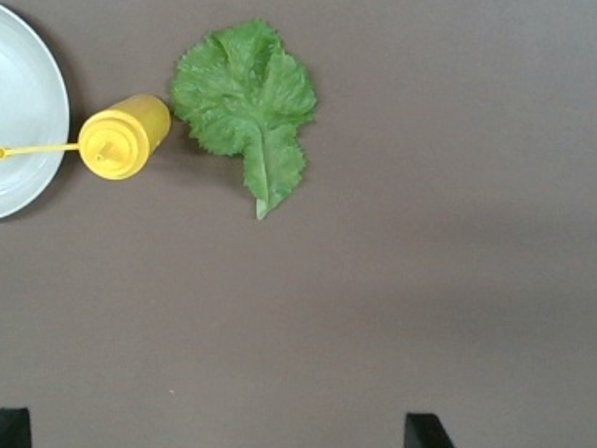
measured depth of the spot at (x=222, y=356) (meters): 0.627
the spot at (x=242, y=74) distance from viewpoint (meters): 0.541
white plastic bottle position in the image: Not in the image
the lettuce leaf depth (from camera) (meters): 0.547
